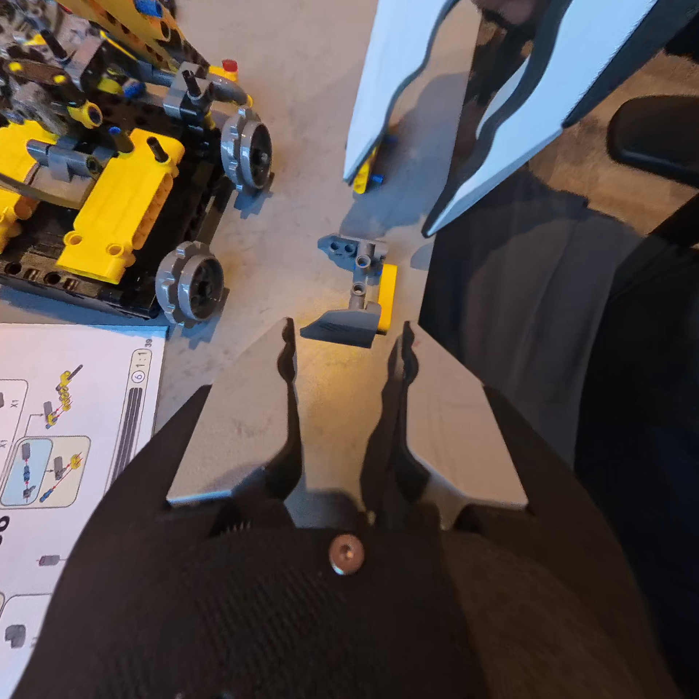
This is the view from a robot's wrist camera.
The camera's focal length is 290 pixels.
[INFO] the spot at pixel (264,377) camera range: 0.09 m
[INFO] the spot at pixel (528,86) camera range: 0.11 m
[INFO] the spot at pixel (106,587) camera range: 0.05 m
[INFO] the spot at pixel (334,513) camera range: 0.14 m
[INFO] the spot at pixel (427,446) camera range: 0.07 m
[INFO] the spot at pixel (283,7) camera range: 0.22 m
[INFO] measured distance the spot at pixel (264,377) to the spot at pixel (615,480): 0.26 m
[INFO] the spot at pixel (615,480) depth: 0.21 m
